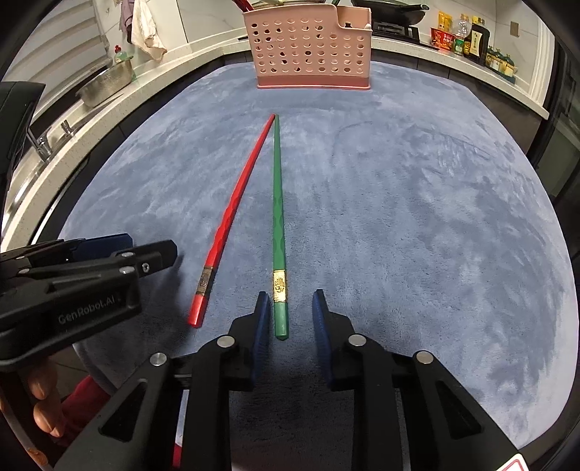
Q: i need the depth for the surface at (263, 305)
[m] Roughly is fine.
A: About 0.11 m.
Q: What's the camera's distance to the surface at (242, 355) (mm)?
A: About 71 mm.
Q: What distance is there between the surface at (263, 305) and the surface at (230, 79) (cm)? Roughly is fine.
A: About 48 cm.
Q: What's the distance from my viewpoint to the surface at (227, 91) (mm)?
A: About 327 mm.
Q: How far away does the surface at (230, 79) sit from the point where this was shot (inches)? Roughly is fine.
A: About 15 in.
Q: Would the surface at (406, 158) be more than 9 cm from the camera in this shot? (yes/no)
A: Yes.
